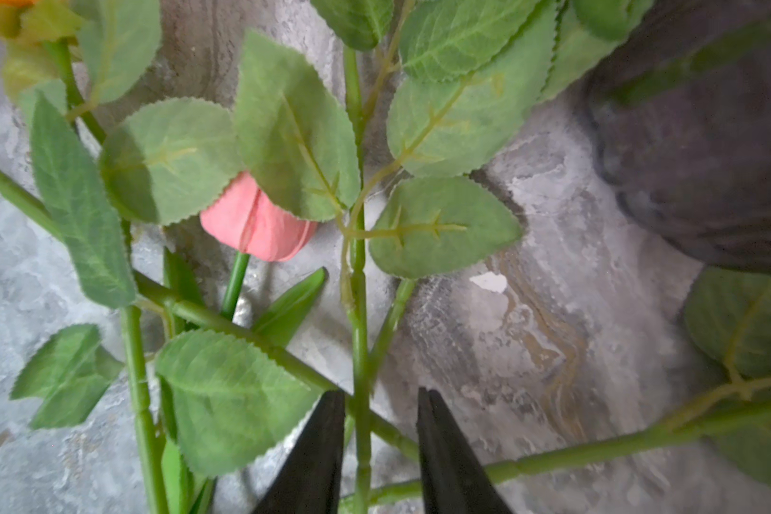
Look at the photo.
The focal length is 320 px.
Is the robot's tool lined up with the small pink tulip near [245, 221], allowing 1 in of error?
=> No.
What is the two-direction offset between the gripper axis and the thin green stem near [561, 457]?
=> You point straight at the thin green stem near [561, 457] after moving 2.4 in to the right and 1.1 in down.
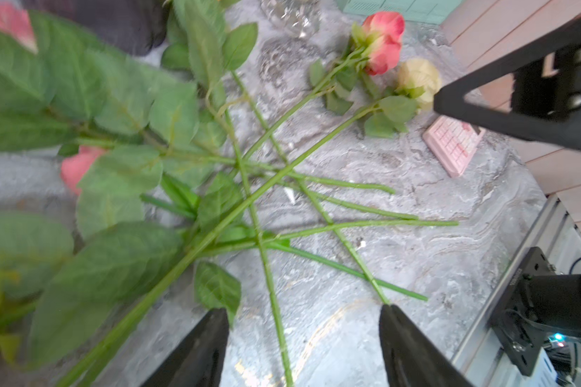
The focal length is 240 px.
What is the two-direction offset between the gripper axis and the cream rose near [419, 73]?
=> You point straight at the cream rose near [419, 73] after moving 6.5 in to the right and 2.5 in up.
